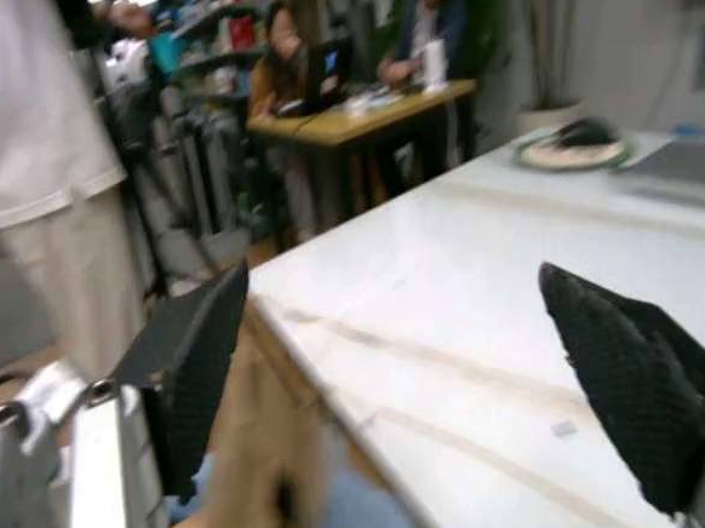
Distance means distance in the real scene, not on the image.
* **Euclidean distance the spot at x=67, y=315 to the spot at x=579, y=455:** 42 inches
* **depth reading for the spot at x=605, y=498:** 10 inches
* **the spot at x=545, y=228 z-depth:** 22 inches
* **the spot at x=468, y=92 distance from viewpoint:** 70 inches
* **Distance (the spot at x=605, y=498, the spot at x=520, y=285):** 9 inches
* **measured depth of the spot at x=67, y=315:** 37 inches
